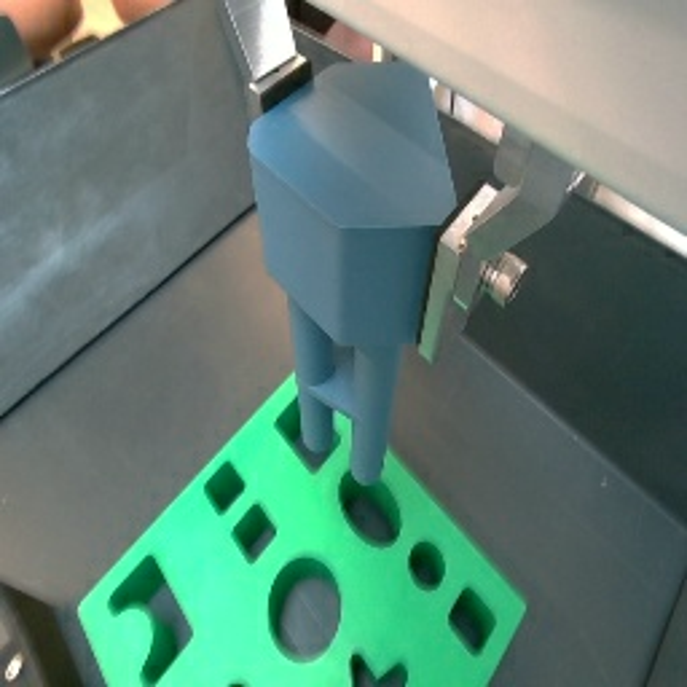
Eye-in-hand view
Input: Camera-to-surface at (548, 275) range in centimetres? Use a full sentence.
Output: Measured from the camera, the surface at (548, 275) is 34.0 cm away.
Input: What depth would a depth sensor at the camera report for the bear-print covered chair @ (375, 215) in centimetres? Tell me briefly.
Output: This photo doesn't show any bear-print covered chair.
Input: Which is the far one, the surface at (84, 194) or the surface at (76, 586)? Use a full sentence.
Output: Between the surface at (84, 194) and the surface at (76, 586), the more distant from the lens is the surface at (84, 194).
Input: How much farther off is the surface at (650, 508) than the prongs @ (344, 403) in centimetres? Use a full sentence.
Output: How much farther the surface at (650, 508) is than the prongs @ (344, 403) from the camera: 16.2 cm.
